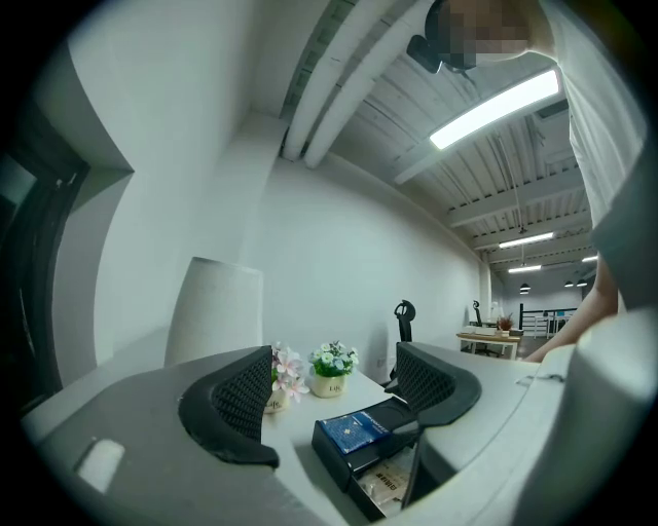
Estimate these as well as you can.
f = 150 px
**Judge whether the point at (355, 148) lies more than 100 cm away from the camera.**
yes

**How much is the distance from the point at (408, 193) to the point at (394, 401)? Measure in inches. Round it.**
~91 in

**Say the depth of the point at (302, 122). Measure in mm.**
It's about 963 mm away.

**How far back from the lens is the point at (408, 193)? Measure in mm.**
1947 mm, roughly.

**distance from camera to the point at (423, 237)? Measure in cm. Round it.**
I'd say 211 cm.

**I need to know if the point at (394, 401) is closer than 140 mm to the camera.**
no

